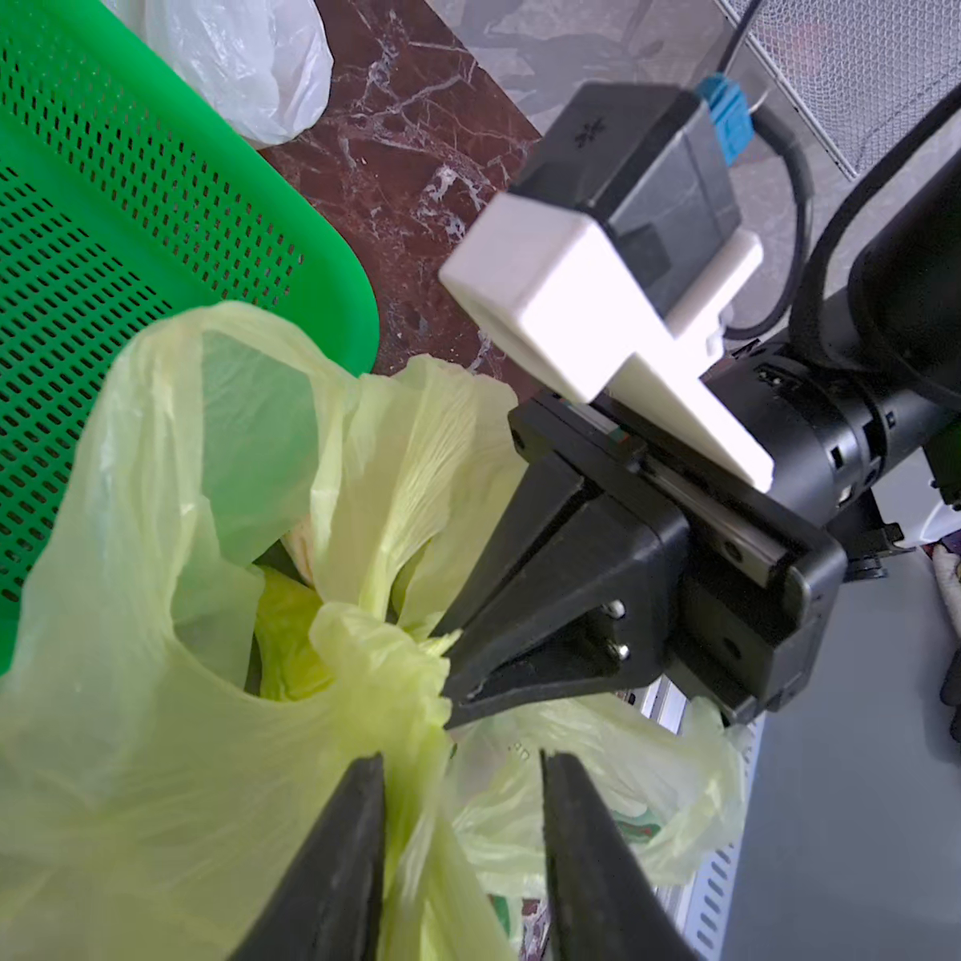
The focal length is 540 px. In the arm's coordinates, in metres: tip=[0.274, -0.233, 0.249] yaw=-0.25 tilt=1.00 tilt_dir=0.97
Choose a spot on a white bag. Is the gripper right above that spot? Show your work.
White bag: at (247, 51)
Going straight down, the gripper lands at: (252, 759)
Gap right in the image ≈ -0.074 m
Gap up in the image ≈ 0.329 m
Image right, in the arm's axes = (cos(yaw), sin(yaw)) = (cos(-0.25), sin(-0.25)) = (0.969, -0.247)
Image up, in the arm's axes = (-sin(yaw), cos(yaw)) = (0.247, 0.969)
Move = gap right × image right + gap up × image up = -0.074 × (0.969, -0.247) + 0.329 × (0.247, 0.969) = (0.010, 0.337) m
Goal = tip + move = (0.274, -0.233) + (0.010, 0.337) = (0.284, 0.104) m
Distance to move = √(0.010² + 0.337²) = 0.337 m
Lined up (within 0.02 m)? 0.337 ≥ 0.02, so no
